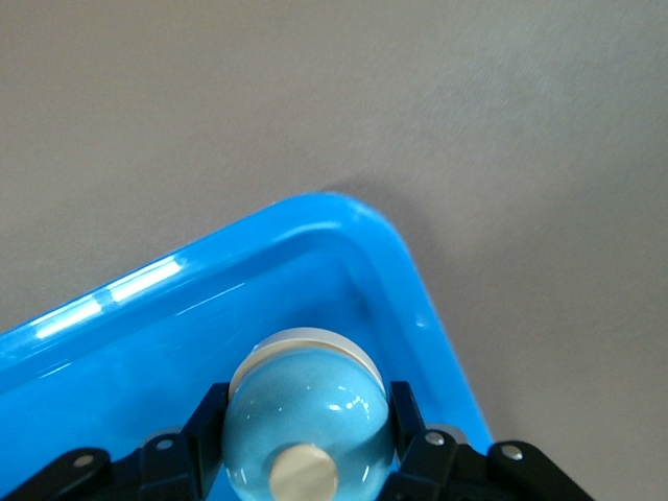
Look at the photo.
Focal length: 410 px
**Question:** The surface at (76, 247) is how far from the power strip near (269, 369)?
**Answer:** This photo doesn't show any power strip.

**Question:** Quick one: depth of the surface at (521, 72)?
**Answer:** I'd say 0.177 meters.

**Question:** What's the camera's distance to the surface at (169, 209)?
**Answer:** It's 0.187 meters away.

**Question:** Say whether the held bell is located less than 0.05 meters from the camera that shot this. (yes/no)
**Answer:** No.

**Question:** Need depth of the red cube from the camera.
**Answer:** I can't tell, because I don't see any red cube.

